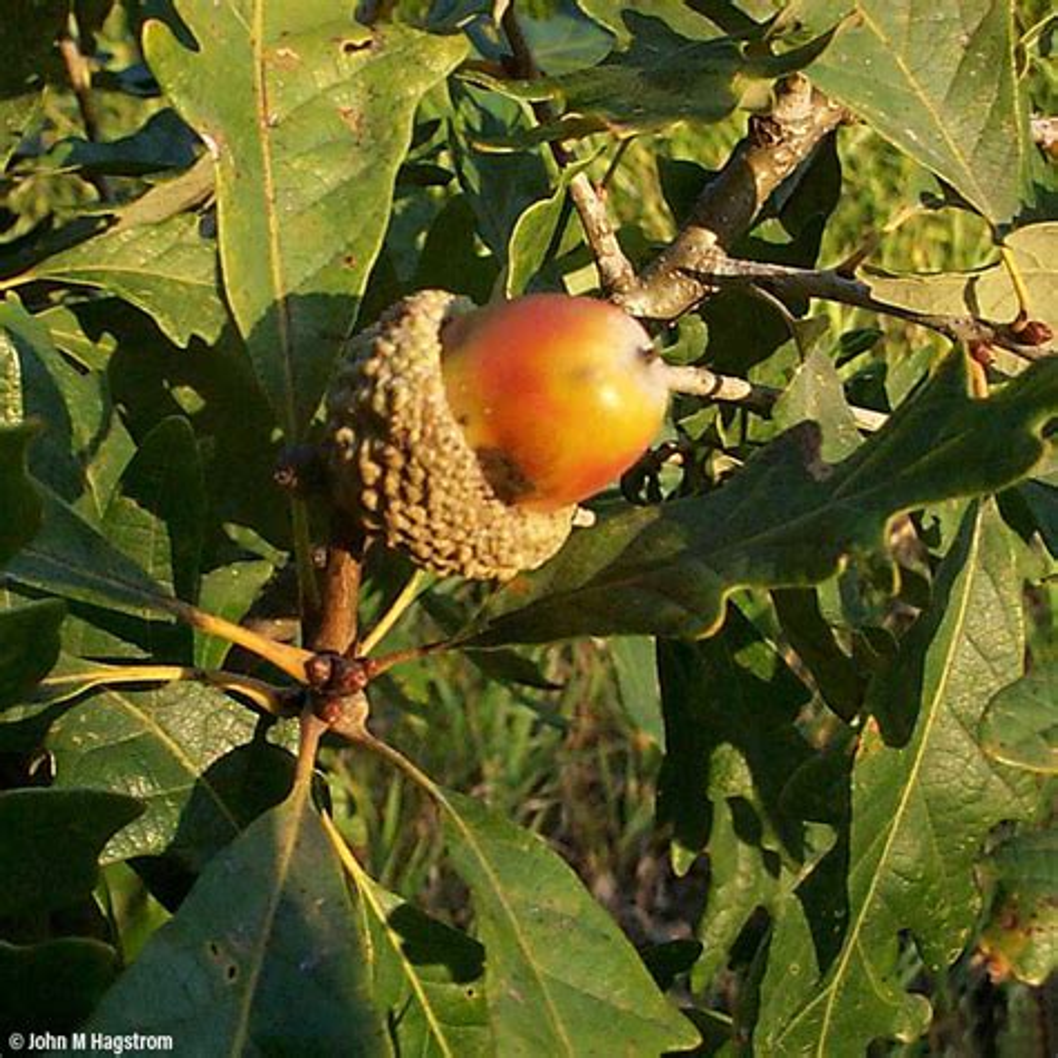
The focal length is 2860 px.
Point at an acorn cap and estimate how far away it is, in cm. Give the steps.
Position in the image: (422, 454)
Endpoints: (362, 333), (489, 579)
Size in the image = √((489 − 362)² + (579 − 333)²) = 277 px
True size ≈ 2.4 cm
Distance from the camera = focal length × true size ÷ size in the image = 2860 × 2.4 ÷ 277 = 24.8 cm
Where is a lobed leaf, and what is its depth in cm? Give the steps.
Position in the image: (648, 83)
Endpoints: (469, 79), (822, 47)
Size in the image = √((822 − 469)² + (79 − 47)²) = 354 px
True size ≈ 3.4 cm
Distance from the camera = focal length × true size ÷ size in the image = 2860 × 3.4 ÷ 354 = 27.5 cm
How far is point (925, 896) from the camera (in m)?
0.28
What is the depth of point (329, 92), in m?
0.28
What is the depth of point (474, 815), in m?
0.27
